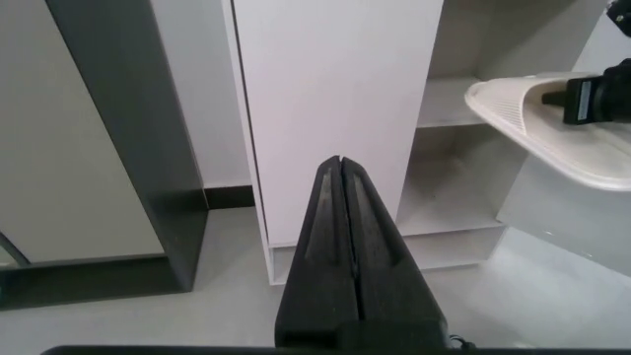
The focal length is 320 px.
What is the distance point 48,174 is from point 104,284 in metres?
0.266

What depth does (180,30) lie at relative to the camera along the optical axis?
596mm

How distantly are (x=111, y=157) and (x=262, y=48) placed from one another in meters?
0.264

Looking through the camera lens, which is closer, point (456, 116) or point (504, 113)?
point (504, 113)

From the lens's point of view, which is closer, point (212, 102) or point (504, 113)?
point (504, 113)

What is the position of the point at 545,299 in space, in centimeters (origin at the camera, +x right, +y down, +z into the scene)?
(49.2, 25.0, 68.4)

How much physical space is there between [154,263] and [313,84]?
1.449 ft

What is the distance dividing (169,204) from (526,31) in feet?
2.322

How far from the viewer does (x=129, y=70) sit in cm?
47.8

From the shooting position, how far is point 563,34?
482 millimetres

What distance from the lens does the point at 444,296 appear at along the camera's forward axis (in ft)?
2.248

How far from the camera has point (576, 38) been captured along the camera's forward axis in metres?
0.461

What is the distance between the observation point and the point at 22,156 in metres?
0.430

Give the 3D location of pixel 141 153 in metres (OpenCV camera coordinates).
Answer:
(-0.270, -0.045, 0.499)

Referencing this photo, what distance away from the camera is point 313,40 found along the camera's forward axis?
38.3 cm

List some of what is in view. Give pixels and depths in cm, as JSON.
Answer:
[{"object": "bottom board", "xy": [444, 207], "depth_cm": 68.1}]

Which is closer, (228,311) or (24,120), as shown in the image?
(24,120)

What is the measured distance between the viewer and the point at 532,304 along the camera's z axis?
0.676 metres
